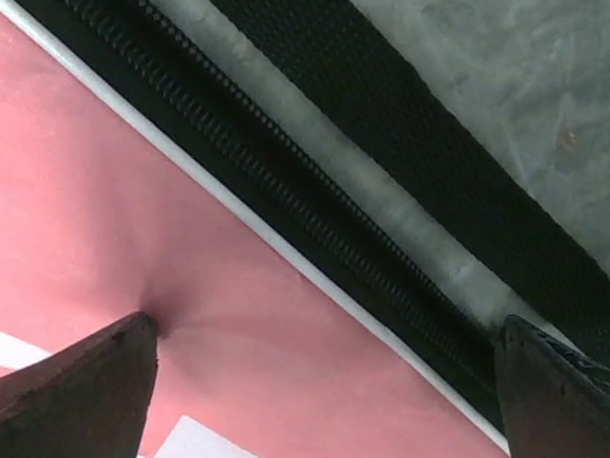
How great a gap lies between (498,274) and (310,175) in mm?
50

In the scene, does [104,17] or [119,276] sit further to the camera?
[119,276]

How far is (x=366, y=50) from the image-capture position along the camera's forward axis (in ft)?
0.39

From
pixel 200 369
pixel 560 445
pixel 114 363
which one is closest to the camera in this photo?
pixel 560 445

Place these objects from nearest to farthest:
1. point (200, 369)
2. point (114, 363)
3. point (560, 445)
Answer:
point (560, 445) < point (114, 363) < point (200, 369)

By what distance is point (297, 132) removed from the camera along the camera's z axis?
0.420 feet

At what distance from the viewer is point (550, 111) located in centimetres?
11.9

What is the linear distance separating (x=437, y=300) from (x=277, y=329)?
3.8cm

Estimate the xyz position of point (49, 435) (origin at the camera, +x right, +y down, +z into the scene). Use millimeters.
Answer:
(-39, 32, 97)

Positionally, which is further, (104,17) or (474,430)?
(474,430)

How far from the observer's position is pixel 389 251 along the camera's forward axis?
0.453 ft

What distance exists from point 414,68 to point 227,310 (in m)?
0.07

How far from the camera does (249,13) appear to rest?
0.12 meters

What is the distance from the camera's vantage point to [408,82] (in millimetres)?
120

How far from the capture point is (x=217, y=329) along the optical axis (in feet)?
0.47

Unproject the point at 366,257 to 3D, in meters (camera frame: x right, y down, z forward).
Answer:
(0.014, 0.006, 0.136)

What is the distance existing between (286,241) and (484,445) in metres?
0.08

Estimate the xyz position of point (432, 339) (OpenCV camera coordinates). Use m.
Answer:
(0.030, 0.026, 0.143)

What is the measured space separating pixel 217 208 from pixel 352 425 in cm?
6.8

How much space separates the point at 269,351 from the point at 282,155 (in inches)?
1.88

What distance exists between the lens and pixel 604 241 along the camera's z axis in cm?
13.3

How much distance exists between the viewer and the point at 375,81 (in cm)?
12.1

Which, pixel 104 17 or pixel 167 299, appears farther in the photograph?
pixel 167 299
